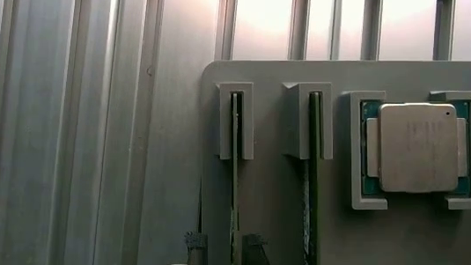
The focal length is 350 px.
**Tell me how wide the square silver processor at <415, 146> is.**
Roughly 3.8 centimeters.

**Ranking the ram at <235, 164> and the ribbed metal table at <59, 119> by distance from the camera, which comes out farther?**
The ribbed metal table.

**Calculate the distance from the grey holder at <279, 200> to the ribbed metal table at <59, 119>.**
Roughly 12.4 centimeters.

